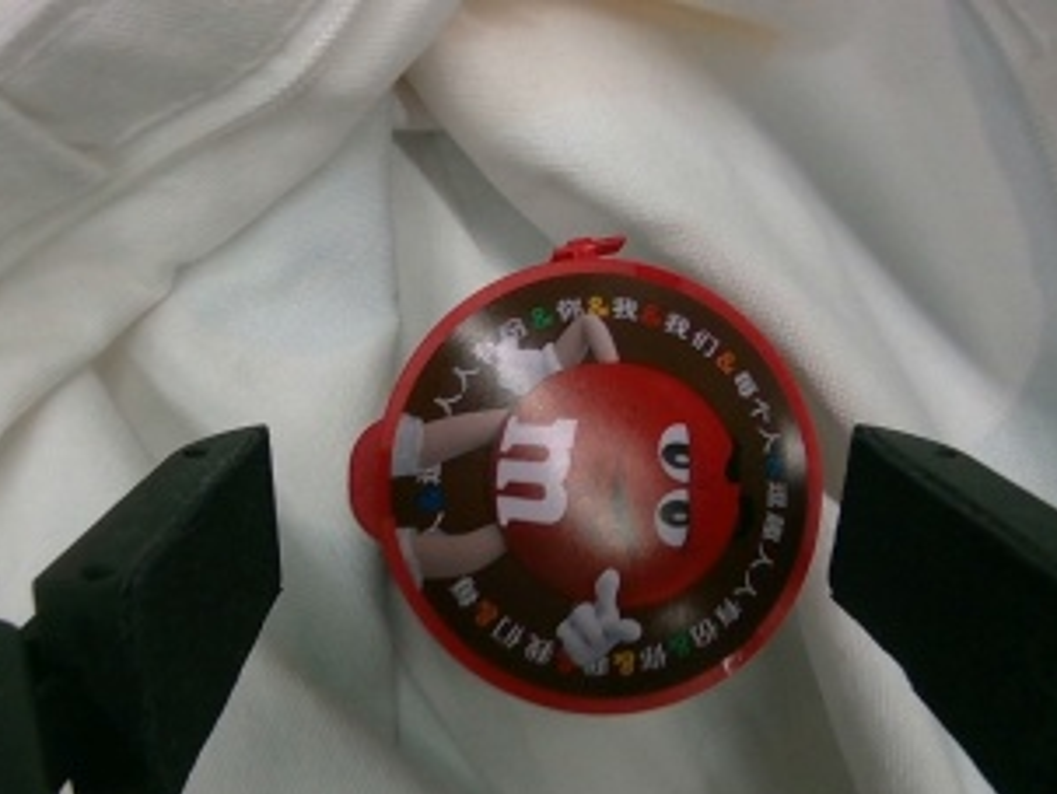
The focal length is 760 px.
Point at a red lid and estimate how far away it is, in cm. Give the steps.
Position in the image: (582, 466)
Edge pixels: (438, 324), (760, 645)
Size in the image = sqrt((760 - 438)^2 + (645 - 324)^2) = 455 px
Real size ≈ 6.3 cm
Depth = focal length * real size / size in the image = 760 * 6.3 / 455 = 10.5 cm
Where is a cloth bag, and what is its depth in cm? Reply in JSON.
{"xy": [134, 215], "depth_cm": 13.4}
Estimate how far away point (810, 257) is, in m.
0.14
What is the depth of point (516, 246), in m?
0.18
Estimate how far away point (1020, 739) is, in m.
0.07
